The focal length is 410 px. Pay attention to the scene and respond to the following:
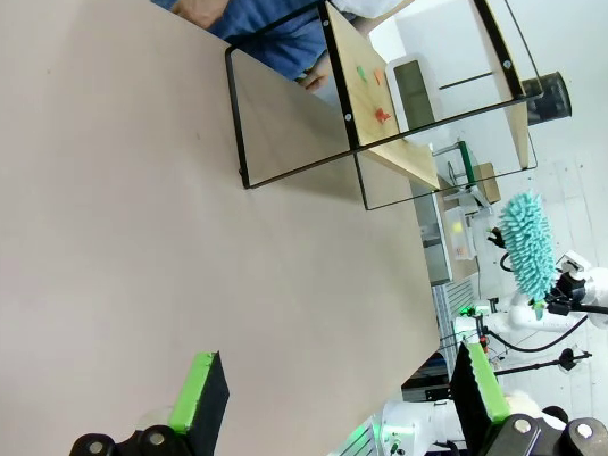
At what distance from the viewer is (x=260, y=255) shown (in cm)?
50.8

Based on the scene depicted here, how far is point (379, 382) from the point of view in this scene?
72.7 centimetres

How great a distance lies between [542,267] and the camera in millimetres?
777

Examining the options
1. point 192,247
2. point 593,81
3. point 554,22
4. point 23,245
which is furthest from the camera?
point 593,81

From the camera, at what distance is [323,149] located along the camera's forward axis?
2.430 ft

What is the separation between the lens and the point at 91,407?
0.880ft

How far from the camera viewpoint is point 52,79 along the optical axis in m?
0.300

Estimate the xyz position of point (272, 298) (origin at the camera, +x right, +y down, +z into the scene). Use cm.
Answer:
(-4.0, 8.8, 50.9)

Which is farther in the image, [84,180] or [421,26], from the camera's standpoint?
[421,26]

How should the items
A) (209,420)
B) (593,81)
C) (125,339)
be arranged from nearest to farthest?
1. (209,420)
2. (125,339)
3. (593,81)

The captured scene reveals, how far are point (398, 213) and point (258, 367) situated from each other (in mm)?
701

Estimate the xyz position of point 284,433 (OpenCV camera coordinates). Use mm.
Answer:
(-24, 250, 459)

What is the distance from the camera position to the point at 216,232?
0.448 meters

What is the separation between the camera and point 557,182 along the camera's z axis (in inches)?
120.57

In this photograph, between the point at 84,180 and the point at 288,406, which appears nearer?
the point at 84,180

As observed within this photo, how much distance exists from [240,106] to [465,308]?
217.6cm

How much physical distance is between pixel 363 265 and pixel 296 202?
9.16 inches

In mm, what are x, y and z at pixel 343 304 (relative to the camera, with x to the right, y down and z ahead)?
(66, 126, 672)

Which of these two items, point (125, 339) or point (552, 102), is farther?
point (552, 102)

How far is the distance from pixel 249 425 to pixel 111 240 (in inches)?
9.66

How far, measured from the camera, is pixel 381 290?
83.2 centimetres

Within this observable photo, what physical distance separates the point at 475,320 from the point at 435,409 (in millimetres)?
1314

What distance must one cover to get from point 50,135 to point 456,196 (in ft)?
7.696
